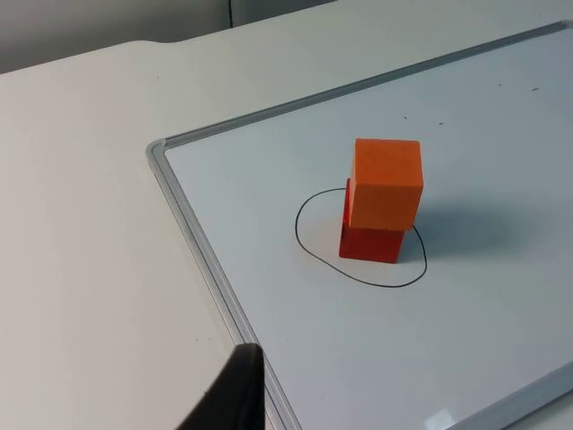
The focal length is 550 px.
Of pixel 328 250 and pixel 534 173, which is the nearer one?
pixel 328 250

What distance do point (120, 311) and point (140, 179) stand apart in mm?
156

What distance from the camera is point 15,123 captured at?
0.617m

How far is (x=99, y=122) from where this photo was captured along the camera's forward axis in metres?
0.617

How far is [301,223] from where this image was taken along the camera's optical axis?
50.4cm

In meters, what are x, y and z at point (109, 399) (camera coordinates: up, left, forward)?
(-0.127, 0.130, 0.401)

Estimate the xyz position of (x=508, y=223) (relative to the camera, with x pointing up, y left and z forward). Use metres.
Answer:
(0.001, -0.199, 0.503)

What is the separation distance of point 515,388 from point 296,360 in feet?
0.521

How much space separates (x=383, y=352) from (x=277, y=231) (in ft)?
0.480

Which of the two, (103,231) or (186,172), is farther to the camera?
(186,172)

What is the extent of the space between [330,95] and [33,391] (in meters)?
0.427

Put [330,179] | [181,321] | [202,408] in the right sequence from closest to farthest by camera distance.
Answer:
[202,408], [181,321], [330,179]

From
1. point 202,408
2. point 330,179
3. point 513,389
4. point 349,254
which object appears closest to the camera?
point 202,408

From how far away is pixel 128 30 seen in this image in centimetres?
76.8

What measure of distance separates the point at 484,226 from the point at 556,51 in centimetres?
33.1

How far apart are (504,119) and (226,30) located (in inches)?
14.99

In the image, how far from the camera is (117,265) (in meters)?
0.482

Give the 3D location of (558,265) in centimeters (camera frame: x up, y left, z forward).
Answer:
(-3.5, -22.8, 47.1)

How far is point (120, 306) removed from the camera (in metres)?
0.454

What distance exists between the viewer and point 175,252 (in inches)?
19.33

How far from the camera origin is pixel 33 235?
0.506 m

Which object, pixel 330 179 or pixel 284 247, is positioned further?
pixel 330 179

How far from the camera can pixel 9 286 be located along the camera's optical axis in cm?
46.9
